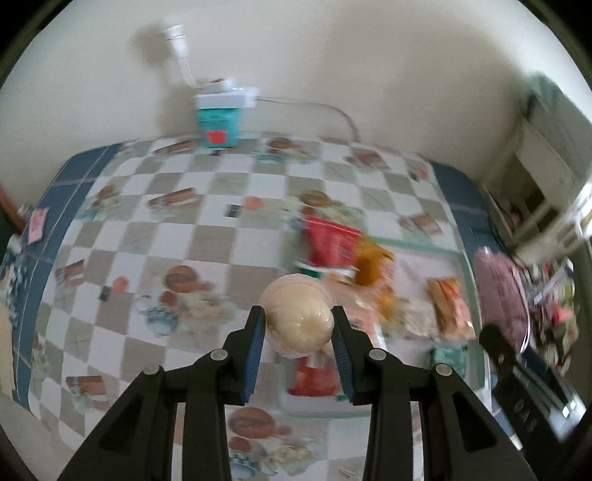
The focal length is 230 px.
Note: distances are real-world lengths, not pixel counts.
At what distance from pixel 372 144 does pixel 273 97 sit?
264 mm

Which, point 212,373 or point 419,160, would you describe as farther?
point 419,160

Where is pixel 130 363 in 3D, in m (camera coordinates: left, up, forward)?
(0.212, -0.141, 0.210)

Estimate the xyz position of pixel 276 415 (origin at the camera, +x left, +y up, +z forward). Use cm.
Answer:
(2.1, -18.2, 21.0)

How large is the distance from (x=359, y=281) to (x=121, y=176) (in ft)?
1.685

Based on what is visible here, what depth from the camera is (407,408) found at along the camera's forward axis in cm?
4.7

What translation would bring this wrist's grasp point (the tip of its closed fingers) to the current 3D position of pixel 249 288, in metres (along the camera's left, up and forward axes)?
(0.058, -0.009, 0.155)

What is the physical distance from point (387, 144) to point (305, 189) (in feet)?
0.953

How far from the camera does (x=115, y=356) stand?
210 millimetres

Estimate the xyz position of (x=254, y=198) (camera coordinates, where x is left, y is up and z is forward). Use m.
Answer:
(0.067, 0.093, 0.363)

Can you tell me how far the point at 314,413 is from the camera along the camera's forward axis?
213mm

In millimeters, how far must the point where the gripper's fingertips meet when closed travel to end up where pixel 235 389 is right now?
71

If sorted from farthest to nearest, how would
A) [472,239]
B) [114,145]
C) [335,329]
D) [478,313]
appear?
[114,145]
[472,239]
[478,313]
[335,329]

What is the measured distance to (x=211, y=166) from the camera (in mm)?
397

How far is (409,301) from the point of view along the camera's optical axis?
0.272m

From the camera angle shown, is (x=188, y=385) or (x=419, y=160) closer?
(x=188, y=385)

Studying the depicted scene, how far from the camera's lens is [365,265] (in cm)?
27.5

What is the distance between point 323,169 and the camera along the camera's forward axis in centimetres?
42.0

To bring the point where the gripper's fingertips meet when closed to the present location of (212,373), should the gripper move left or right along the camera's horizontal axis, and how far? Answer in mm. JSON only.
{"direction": "left", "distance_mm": 27}

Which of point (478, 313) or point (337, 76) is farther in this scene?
point (337, 76)

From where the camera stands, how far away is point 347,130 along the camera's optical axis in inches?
18.39

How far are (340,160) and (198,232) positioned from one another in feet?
1.039

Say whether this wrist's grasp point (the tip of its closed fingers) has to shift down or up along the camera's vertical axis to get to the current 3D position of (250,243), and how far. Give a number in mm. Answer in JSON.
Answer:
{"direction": "up", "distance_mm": 50}

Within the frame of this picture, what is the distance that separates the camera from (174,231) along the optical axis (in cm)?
31.6

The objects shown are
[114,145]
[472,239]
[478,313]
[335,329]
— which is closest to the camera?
[335,329]

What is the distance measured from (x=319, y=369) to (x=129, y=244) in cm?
33.3

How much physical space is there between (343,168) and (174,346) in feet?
1.387
